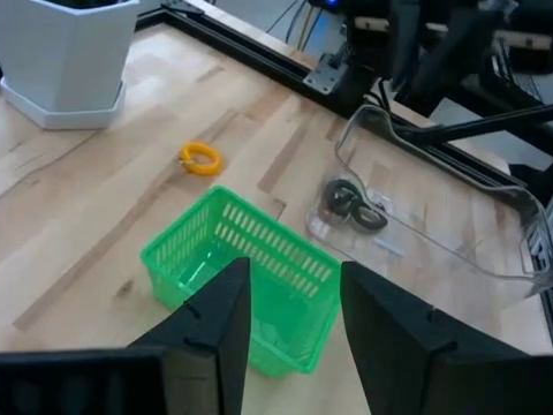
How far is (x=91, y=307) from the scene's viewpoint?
0.954 feet

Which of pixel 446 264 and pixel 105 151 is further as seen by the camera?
pixel 446 264

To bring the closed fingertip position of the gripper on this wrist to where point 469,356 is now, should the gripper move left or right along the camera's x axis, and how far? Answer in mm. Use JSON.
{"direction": "right", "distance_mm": 23}

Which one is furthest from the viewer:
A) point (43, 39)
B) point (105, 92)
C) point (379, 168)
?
point (379, 168)

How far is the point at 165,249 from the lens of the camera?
0.990ft

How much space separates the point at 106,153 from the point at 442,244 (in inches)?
17.36

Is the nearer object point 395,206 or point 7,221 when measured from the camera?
point 7,221

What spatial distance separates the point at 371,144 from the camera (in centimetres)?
63.3

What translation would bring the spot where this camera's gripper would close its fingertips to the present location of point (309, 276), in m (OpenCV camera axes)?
(0.024, 0.045, 0.246)

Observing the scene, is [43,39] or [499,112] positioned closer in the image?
[43,39]

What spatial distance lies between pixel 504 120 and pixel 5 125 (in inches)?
26.22

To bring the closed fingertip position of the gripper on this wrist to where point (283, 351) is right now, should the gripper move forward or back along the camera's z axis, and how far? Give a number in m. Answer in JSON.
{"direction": "forward", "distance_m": 0.213}

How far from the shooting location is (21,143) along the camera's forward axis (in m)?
0.37

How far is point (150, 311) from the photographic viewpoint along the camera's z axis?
305 millimetres

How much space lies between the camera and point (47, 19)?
316 mm

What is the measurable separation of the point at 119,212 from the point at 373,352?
12.99 inches

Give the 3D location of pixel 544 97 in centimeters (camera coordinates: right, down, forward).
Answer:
(62.6, -25.7, 88.2)

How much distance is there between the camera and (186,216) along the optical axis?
0.31 meters

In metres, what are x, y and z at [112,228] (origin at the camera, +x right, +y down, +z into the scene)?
(-0.155, 0.020, 0.346)

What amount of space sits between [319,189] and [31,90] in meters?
0.35

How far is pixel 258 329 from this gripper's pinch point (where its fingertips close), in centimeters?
23.7

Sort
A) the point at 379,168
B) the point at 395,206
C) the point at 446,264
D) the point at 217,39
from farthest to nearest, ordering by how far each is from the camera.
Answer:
the point at 217,39
the point at 379,168
the point at 395,206
the point at 446,264

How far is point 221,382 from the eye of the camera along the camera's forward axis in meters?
0.07

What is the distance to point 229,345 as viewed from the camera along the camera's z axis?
2.78 inches

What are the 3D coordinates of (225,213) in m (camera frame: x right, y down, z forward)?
(-0.050, 0.006, 0.361)

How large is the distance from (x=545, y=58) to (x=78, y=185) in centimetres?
42.9

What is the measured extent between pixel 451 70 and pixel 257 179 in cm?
24.1
